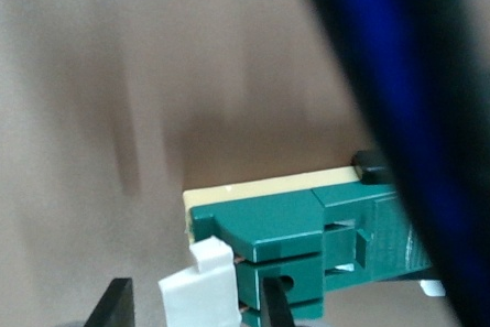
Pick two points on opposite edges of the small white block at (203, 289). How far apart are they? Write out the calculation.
Physical size: about 2.7 cm
Edge pixels: (162, 295), (237, 285)
Size in pixels = sqrt((237 - 162)^2 + (295 - 285)^2) = 76 px
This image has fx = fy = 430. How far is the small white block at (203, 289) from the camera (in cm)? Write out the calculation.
Depth = focal length * physical size / size in pixels = 430 * 2.7 / 76 = 15.3 cm
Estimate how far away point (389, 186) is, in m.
0.178
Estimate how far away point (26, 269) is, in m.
0.187
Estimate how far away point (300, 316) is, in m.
0.165
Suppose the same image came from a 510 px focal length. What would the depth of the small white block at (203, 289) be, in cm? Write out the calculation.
Depth = focal length * physical size / size in pixels = 510 * 2.7 / 76 = 18.1 cm
